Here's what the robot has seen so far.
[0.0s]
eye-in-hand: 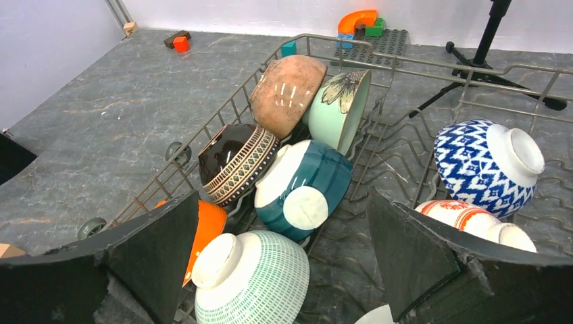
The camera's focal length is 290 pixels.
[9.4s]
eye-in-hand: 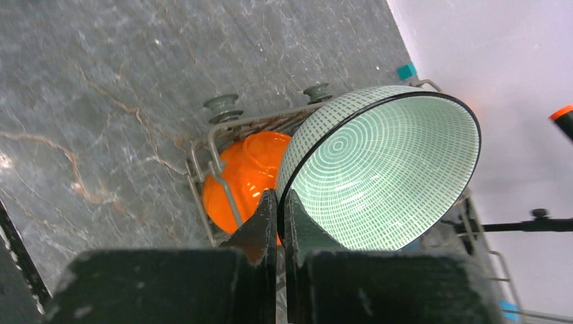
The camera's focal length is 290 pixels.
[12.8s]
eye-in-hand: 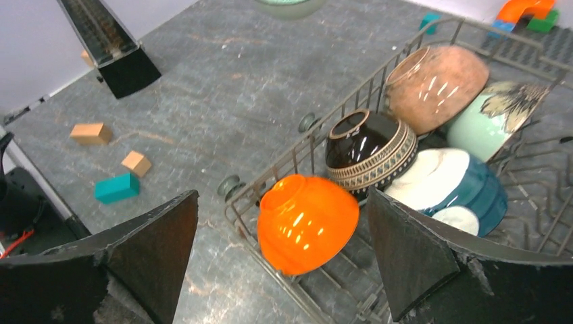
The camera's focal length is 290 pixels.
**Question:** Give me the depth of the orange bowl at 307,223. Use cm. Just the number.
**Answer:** 26.7

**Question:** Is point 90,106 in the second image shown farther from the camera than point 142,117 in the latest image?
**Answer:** no

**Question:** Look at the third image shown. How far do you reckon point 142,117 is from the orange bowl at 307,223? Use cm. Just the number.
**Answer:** 37.3

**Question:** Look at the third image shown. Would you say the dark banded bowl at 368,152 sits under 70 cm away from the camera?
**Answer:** yes

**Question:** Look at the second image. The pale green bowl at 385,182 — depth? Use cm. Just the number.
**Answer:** 18.6

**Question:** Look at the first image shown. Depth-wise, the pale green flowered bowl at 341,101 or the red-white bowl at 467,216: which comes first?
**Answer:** red-white bowl

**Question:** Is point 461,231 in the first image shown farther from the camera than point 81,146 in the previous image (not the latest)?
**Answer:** no

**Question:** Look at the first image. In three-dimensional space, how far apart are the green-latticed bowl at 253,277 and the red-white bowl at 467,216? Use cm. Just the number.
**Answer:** 17.9

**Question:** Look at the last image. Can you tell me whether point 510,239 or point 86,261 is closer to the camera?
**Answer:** point 86,261

